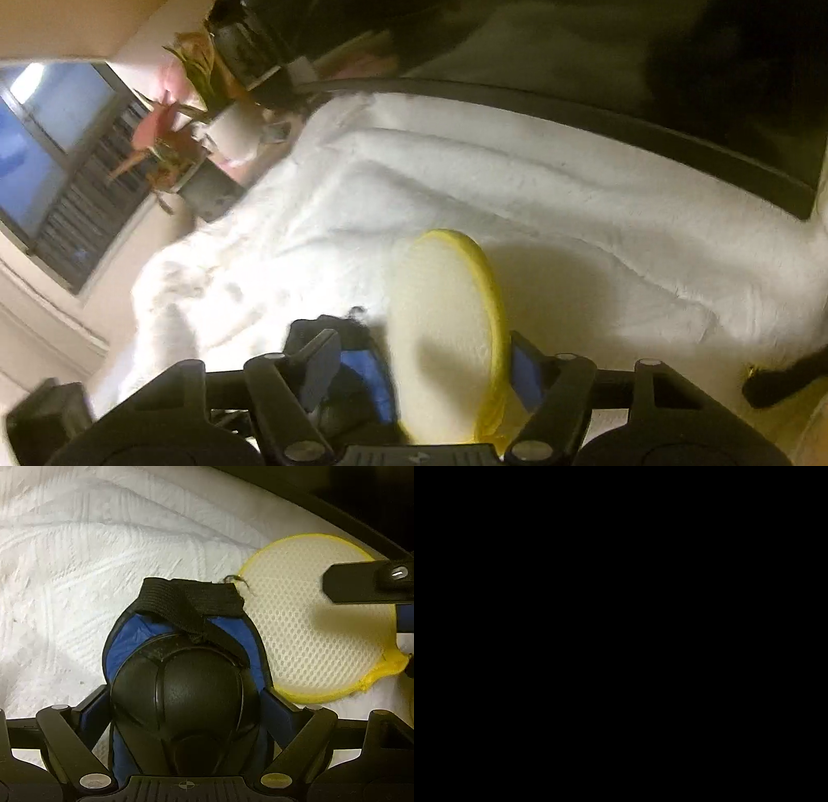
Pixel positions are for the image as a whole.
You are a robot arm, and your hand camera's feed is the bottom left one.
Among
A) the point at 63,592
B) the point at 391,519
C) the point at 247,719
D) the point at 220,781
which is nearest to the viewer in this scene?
the point at 220,781

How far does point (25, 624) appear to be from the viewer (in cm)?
19.2

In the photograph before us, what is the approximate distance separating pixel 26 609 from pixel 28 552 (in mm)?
43

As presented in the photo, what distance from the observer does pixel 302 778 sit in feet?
0.22

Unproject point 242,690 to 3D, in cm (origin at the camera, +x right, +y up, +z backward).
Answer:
(1.5, -2.4, -12.7)

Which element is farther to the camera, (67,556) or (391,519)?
(391,519)

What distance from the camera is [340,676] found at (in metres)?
0.18

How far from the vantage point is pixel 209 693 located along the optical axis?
0.395 feet

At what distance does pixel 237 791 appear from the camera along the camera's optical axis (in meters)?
0.06

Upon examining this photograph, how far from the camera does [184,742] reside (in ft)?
0.37

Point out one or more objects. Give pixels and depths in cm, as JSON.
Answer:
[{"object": "white knitted blanket", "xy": [29, 545], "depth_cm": 19.5}]

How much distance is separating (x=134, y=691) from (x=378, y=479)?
11.12 inches

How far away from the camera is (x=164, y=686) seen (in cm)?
11.8

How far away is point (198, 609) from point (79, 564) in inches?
4.37

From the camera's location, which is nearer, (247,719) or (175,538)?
(247,719)

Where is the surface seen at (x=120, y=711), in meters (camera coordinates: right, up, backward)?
(-0.035, -0.032, -0.123)

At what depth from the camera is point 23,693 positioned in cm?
16.2

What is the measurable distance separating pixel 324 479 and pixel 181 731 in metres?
0.27
